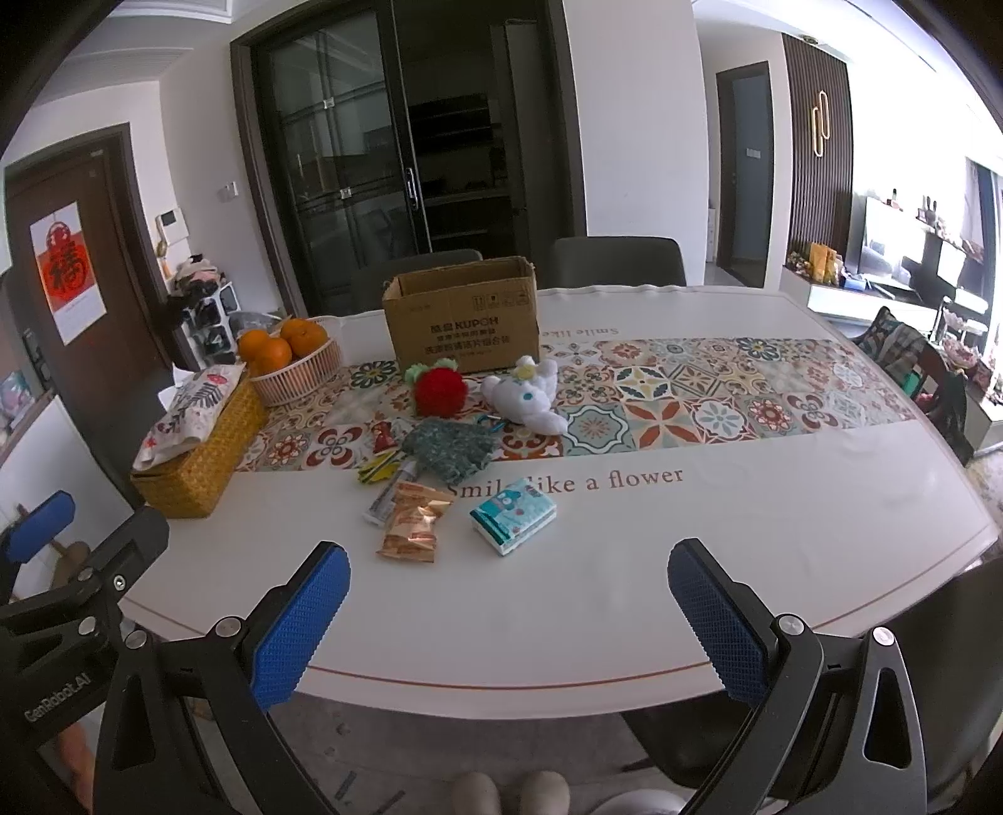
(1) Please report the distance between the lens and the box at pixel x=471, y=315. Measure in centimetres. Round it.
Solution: Around 56 centimetres.
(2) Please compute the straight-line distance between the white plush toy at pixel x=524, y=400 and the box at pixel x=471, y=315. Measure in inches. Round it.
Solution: Around 7 inches.
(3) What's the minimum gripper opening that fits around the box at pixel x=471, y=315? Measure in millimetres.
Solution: Around 227 millimetres.
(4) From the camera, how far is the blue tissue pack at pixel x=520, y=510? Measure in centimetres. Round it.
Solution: Around 37 centimetres.
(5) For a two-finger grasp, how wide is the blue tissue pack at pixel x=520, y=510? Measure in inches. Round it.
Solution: Around 3 inches.
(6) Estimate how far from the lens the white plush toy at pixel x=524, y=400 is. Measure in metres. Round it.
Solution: Around 0.48 metres.
